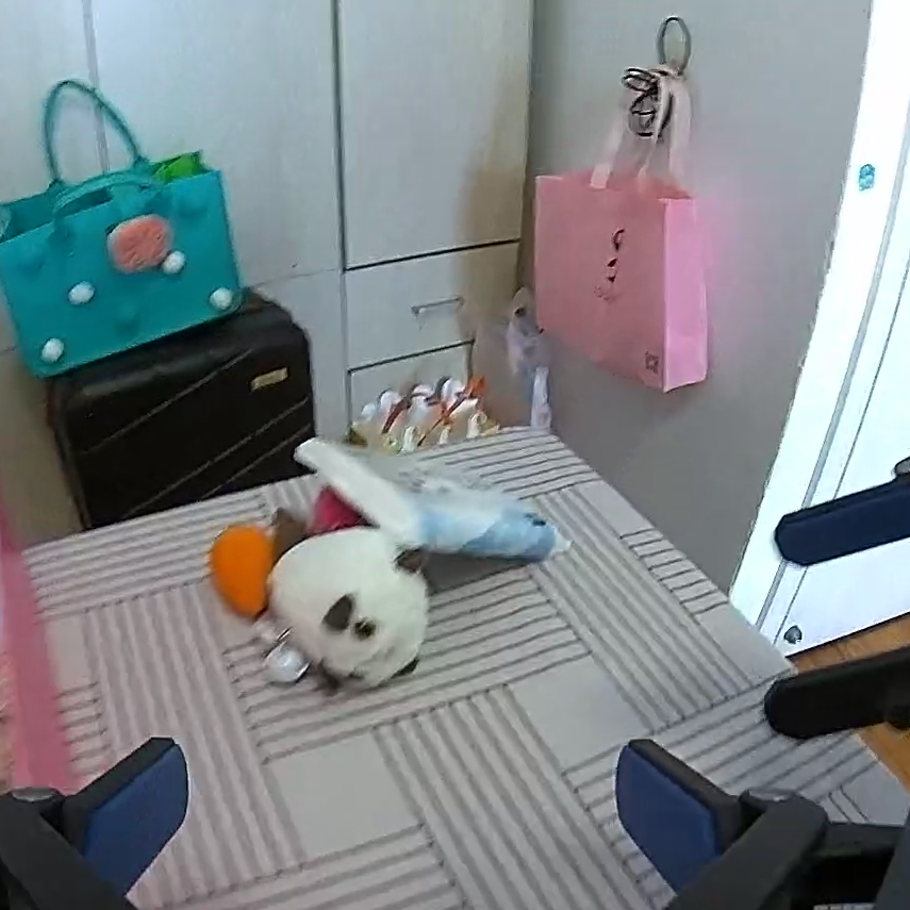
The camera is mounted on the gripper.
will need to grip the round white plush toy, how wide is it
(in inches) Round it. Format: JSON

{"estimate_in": 3}

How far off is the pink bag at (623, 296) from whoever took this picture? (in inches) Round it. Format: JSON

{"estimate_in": 40}

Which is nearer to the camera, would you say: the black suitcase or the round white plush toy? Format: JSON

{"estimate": "round white plush toy"}

